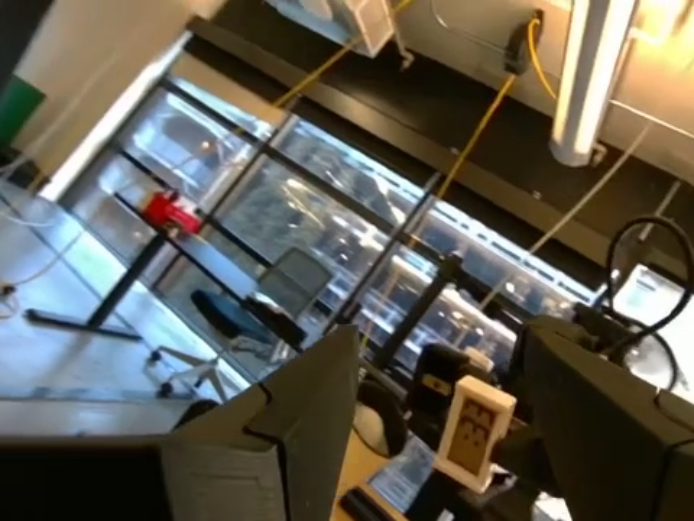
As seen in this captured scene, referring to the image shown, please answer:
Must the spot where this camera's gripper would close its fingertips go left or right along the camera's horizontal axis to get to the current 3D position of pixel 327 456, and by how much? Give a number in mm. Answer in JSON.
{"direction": "left", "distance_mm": 25}

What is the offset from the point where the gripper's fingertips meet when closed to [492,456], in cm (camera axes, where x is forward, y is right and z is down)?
(17.4, 6.9, 10.2)

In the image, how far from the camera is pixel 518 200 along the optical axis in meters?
3.270

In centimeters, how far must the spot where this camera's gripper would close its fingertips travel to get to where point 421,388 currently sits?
30.6

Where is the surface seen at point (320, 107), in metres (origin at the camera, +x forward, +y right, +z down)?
(4.146, -0.221, -1.332)

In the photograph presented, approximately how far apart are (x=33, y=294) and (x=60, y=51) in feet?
8.385

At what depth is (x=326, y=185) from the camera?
398.3cm

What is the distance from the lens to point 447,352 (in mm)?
388

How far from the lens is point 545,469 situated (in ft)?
0.983

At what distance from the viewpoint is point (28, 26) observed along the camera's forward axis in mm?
4021

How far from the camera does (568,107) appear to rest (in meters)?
1.985

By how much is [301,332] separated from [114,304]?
4.797ft

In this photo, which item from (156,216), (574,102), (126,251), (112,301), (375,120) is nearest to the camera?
(574,102)

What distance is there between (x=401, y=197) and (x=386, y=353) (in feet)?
8.413

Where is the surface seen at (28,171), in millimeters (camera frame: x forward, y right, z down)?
(4433, -2792, -784)

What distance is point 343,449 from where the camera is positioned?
3.57 inches

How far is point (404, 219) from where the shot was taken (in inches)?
144.99

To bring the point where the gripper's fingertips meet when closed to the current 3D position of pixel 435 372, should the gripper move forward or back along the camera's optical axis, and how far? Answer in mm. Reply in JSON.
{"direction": "forward", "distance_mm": 285}

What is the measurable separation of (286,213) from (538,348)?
400.2 centimetres

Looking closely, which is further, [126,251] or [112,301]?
[126,251]

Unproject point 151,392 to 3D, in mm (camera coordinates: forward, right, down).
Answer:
(2722, -1081, 739)

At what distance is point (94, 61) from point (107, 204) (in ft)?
4.170

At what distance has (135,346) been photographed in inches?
123.09

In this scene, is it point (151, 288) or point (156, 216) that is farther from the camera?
point (151, 288)

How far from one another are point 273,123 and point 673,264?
3.350m

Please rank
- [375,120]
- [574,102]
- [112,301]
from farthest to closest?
[375,120], [112,301], [574,102]

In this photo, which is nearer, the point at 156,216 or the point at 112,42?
the point at 156,216
